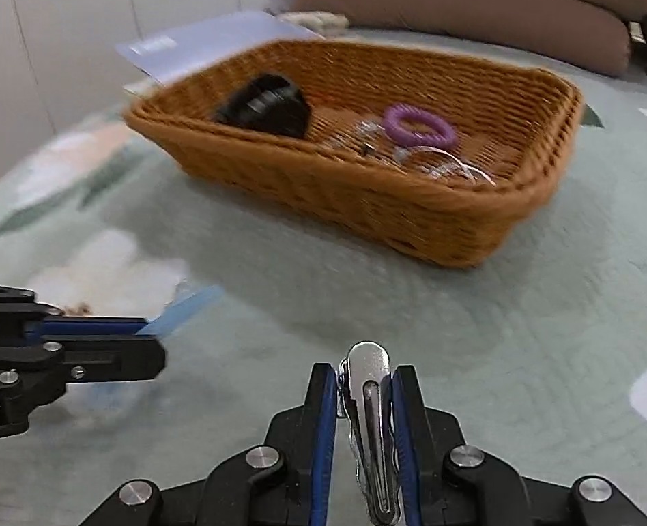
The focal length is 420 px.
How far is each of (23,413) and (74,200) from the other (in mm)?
269

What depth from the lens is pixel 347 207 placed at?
0.208m

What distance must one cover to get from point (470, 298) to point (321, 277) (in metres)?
0.075

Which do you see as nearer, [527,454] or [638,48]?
[527,454]

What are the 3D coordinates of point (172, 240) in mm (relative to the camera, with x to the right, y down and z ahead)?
(-96, -14, 253)

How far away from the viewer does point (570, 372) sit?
15.1 centimetres

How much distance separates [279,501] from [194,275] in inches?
6.89

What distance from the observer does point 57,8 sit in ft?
2.743

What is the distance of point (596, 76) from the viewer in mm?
439

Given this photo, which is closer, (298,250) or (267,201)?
(298,250)

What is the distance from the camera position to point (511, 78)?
25.8 cm

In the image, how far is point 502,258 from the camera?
0.207 m

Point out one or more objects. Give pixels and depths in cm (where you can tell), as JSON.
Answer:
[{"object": "pale blue flat sheet", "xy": [203, 48], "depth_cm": 49.2}, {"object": "black band", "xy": [265, 106]}, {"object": "purple coil hair tie", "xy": [418, 127]}, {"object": "basket", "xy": [367, 198]}, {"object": "silver metal hair clip", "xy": [370, 417], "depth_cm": 10.2}]

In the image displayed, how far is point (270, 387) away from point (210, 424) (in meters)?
0.030

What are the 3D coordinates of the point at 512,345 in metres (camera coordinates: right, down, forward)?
(0.081, 0.036, 0.167)

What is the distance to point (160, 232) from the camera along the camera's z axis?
0.262 meters

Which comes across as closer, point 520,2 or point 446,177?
point 446,177

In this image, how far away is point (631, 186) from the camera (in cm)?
24.5
